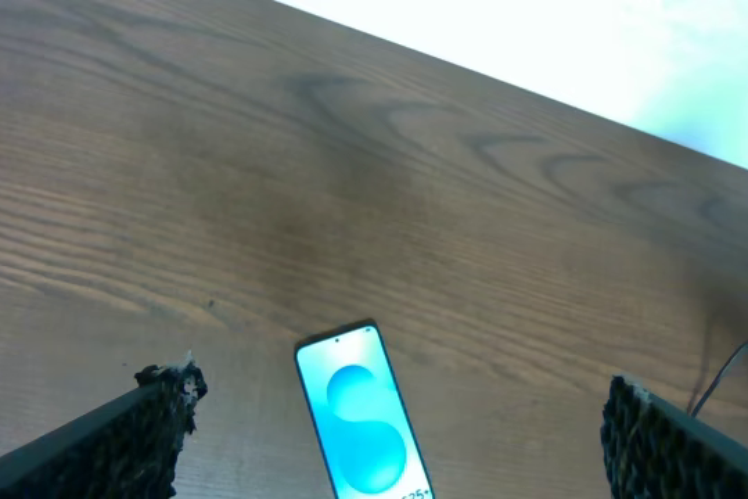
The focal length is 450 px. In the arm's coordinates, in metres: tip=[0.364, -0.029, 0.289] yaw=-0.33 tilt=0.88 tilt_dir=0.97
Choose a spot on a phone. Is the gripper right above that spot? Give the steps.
Phone: pixel (376, 465)
Spot straight below the gripper: (283, 421)
Offset right in the image ≈ 0.076 m
Offset up in the image ≈ -0.032 m
Image right, in the arm's axes = (cos(yaw), sin(yaw)) = (cos(-0.33), sin(-0.33)) = (0.946, -0.324)
Image up, in the arm's axes = (-sin(yaw), cos(yaw)) = (0.324, 0.946)
Move = offset right × image right + offset up × image up = 0.076 × (0.946, -0.324) + (-0.032) × (0.324, 0.946) = (0.062, -0.055) m
Goal = tip + move = (0.364, -0.029) + (0.062, -0.055) = (0.426, -0.084) m
Distance to move = √(0.062² + (-0.055)²) = 0.083 m
Lined up (within 0.02 m)? 0.083 ≥ 0.02, so no
